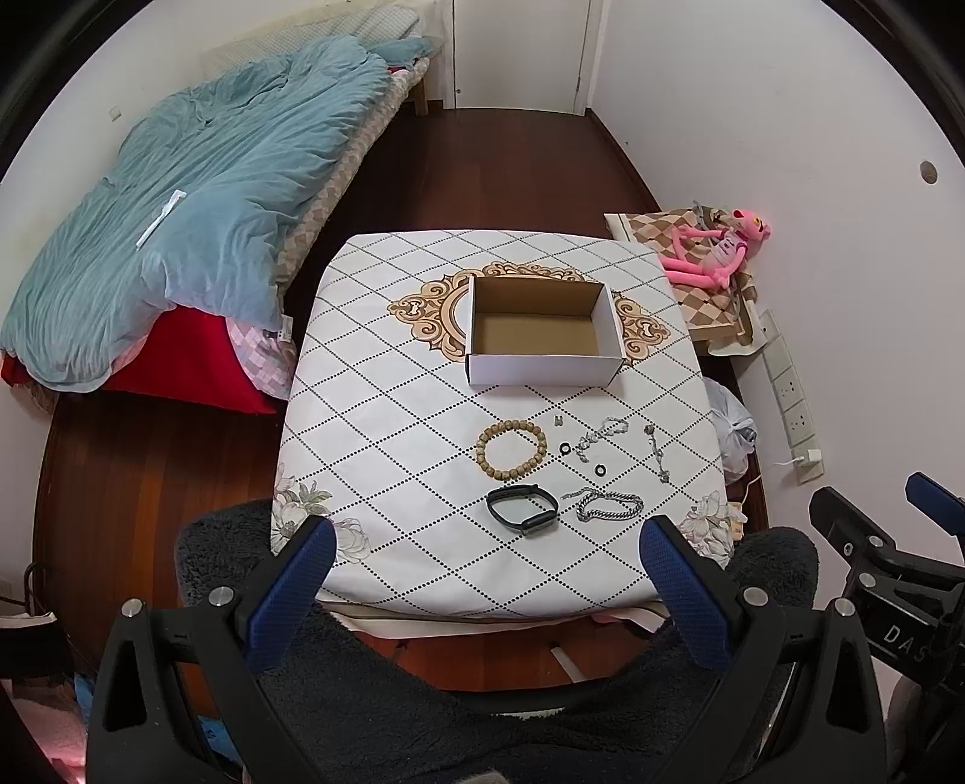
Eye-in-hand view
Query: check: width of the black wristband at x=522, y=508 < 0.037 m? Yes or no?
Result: no
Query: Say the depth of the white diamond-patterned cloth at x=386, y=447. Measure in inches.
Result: approximately 16.4 in
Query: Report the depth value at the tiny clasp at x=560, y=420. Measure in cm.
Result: approximately 43.2 cm
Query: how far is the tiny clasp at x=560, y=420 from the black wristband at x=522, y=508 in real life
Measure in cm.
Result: approximately 11.4 cm
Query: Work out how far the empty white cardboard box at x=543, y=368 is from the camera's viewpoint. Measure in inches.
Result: approximately 16.3 in
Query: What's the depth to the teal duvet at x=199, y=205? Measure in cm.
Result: approximately 39.5 cm
